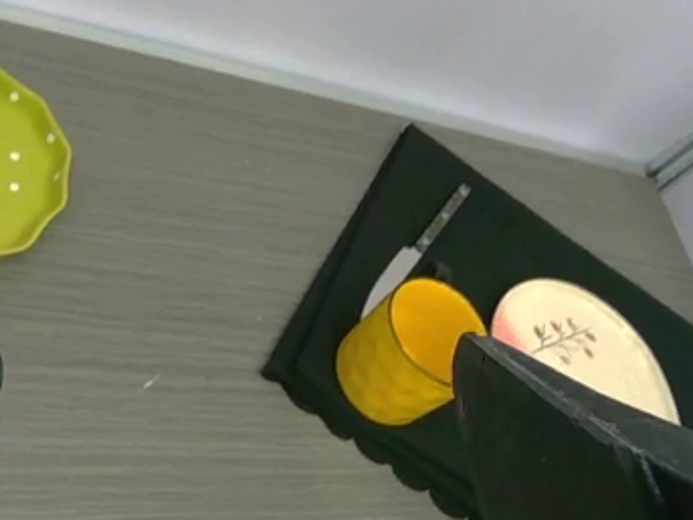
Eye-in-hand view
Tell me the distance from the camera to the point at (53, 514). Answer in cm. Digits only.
45.9
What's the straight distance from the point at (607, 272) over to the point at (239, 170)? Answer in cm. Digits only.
41.1
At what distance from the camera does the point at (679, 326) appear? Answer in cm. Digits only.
87.1
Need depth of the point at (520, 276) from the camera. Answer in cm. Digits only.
78.9
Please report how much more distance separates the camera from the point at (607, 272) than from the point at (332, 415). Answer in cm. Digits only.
26.6
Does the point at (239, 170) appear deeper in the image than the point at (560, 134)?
no
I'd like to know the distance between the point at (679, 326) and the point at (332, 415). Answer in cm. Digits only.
45.1
